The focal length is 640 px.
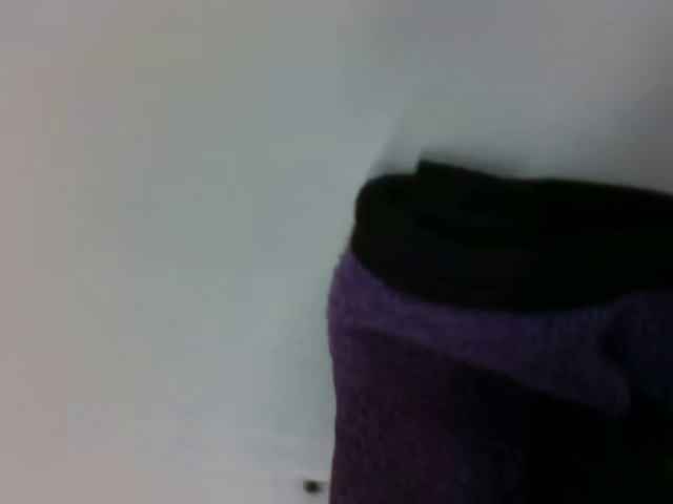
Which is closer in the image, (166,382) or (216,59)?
(216,59)

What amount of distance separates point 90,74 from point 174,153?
0.070ft

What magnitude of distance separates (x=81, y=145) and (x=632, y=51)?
105 millimetres

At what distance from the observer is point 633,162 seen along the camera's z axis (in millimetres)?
116

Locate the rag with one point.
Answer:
[463,399]

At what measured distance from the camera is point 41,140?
13.0cm

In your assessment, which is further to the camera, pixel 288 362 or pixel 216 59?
pixel 288 362

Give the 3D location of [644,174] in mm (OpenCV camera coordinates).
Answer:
(57, -15, 117)

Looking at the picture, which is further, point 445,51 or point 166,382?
point 166,382

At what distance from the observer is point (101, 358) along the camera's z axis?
14.7cm

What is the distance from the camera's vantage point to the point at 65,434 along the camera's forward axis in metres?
0.155

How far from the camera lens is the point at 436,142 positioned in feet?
0.396

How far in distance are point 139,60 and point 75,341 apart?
65mm

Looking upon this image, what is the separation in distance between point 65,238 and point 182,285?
0.086ft

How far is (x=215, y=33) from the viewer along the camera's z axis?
120 mm

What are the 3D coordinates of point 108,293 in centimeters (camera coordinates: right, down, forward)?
(-4.8, 0.8, 14.0)

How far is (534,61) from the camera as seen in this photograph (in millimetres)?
114

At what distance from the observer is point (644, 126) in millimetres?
114
